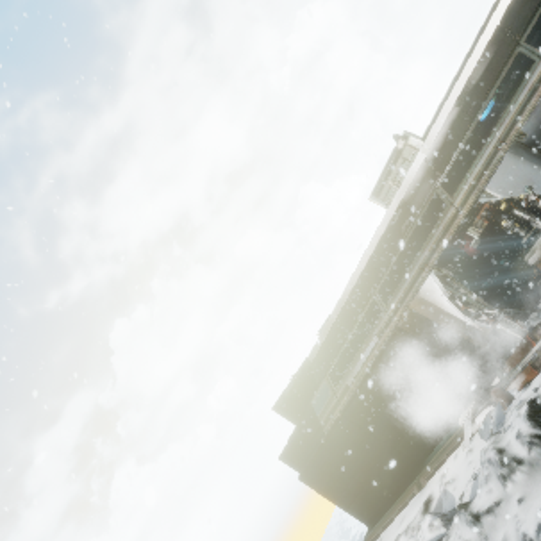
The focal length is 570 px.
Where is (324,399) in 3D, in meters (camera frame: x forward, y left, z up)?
(18.76, -1.67, -4.15)

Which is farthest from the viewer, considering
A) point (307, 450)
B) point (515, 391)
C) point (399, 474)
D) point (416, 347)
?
point (307, 450)

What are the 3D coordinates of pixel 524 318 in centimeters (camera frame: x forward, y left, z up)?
(1757, -742, -141)

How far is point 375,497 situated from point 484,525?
756 centimetres

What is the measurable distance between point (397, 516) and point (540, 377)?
7.25m

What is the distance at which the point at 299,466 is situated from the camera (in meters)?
19.9

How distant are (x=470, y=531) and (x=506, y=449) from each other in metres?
1.79

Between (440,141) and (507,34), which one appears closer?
(507,34)

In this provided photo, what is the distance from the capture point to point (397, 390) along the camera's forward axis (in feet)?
53.7

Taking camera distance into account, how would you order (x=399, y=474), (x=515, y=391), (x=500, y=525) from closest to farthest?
(x=500, y=525) → (x=515, y=391) → (x=399, y=474)

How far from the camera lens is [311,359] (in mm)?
21225

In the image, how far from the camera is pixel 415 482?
16.7 meters

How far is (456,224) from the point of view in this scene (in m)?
14.0

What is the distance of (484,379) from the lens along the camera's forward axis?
1530cm

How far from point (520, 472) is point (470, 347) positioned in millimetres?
4519

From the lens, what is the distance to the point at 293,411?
21827 mm

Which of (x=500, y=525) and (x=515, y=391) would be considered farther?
(x=515, y=391)

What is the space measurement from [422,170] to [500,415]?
6.78 metres

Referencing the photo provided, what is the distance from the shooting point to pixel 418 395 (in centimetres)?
1616

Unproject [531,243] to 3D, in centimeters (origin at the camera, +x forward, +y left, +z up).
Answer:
(2013, -874, 93)

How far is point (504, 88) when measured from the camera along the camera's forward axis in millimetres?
20719

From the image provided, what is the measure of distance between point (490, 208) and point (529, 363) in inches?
351
